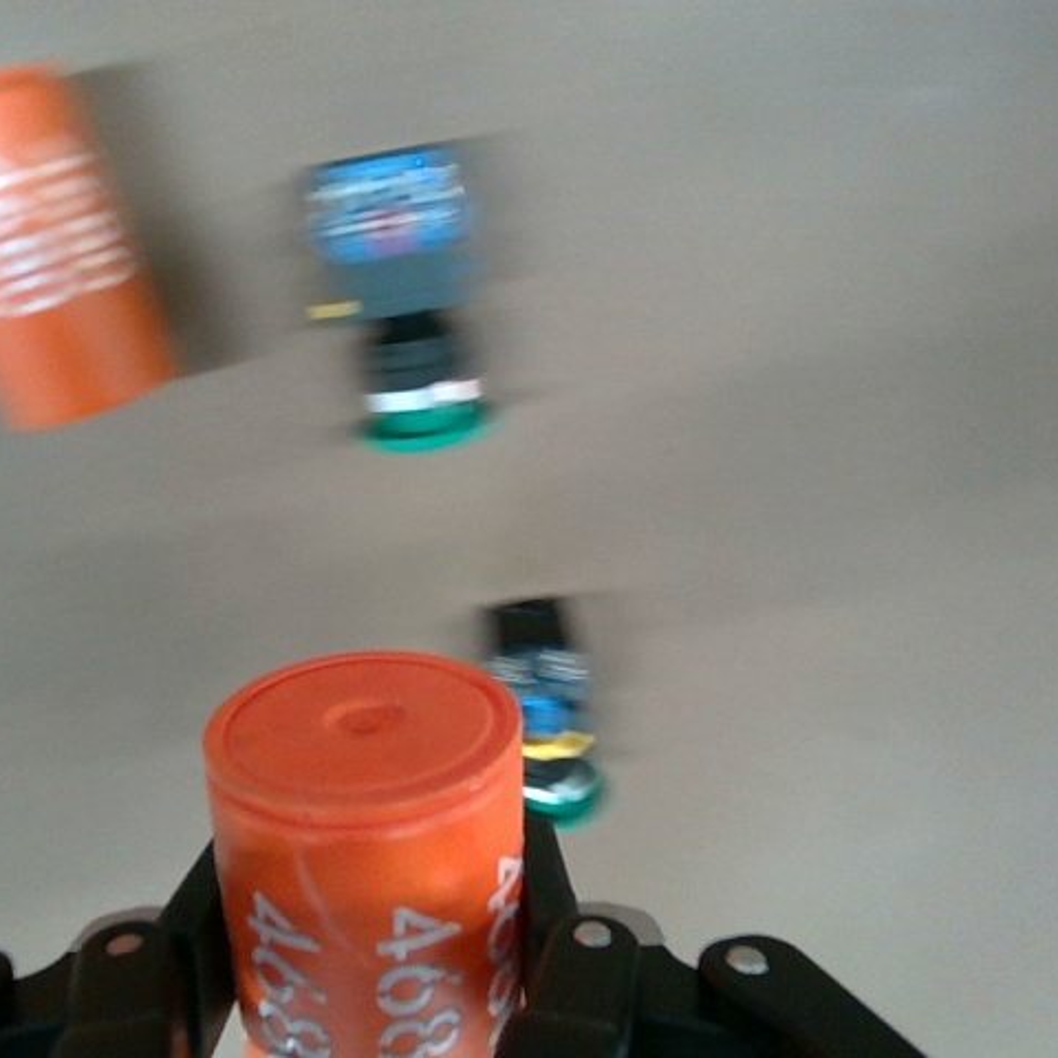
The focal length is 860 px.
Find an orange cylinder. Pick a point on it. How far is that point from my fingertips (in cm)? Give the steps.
Where the fingertips would meet: pixel (387, 861), depth: about 16.4 cm
Orange cylinder: pixel (362, 770), depth: about 11.2 cm
Forward = object depth - fingertip depth = 11.2 - 16.4 = -5.2 cm
Right of the fingertips: about 0.0 cm
Down from the fingertips: about -3.2 cm
Total distance = sqrt(forward^2 + right^2 + down^2) = sqrt((-5.2)^2 + 0.0^2 + (-3.2)^2) = 6.1 cm
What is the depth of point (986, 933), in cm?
38.9
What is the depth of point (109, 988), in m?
0.104
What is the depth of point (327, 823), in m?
0.105
